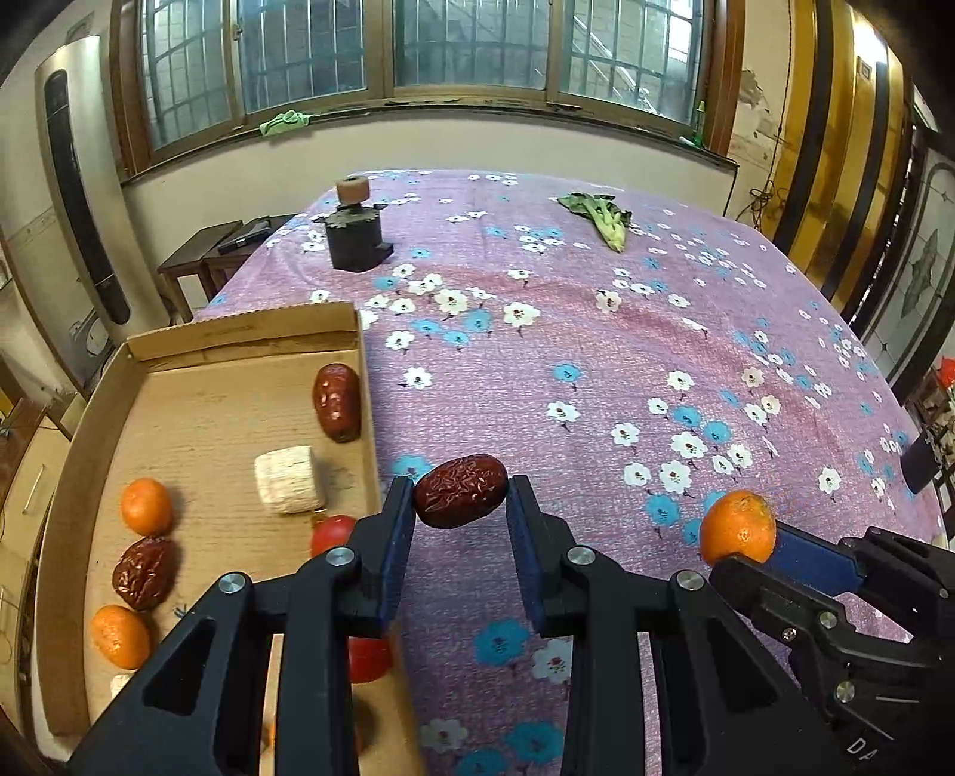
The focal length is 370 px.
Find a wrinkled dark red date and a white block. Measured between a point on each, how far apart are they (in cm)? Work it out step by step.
Wrinkled dark red date: pixel (461, 490), depth ≈ 11.2 cm
White block: pixel (290, 479), depth ≈ 15.6 cm
Offset in the image plane ≈ 8.0 cm
Depth offset = 15.6 − 11.2 = 4.4 cm
Distance = √(offset in the image plane² + depth offset²) = √(8.0² + 4.4²) = 9.1 cm
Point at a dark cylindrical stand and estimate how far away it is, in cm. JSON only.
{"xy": [356, 236], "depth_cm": 32.4}
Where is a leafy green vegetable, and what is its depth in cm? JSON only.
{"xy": [606, 221], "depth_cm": 41.9}
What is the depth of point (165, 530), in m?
0.142
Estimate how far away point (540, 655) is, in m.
0.132
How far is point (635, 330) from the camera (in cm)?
28.1
